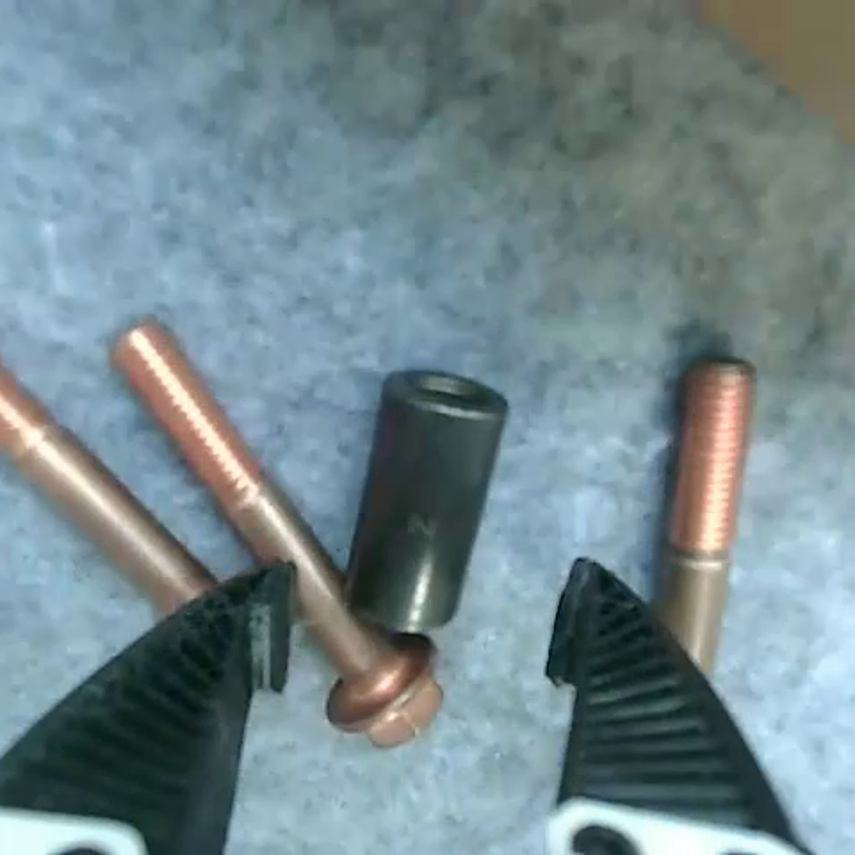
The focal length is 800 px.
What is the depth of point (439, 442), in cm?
10.6
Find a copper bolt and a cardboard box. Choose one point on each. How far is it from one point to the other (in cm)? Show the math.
Copper bolt: pixel (387, 695), depth ≈ 12.4 cm
Cardboard box: pixel (830, 48), depth ≈ 9.0 cm
Difference in the image plane ≈ 9.7 cm
Depth difference = 12.4 - 9.0 = 3.4 cm
Total distance = sqrt(difference in the image plane^2 + depth difference^2) = sqrt(9.7^2 + 3.4^2) = 10.3 cm
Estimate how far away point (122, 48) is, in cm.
10.4
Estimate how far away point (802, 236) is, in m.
0.109
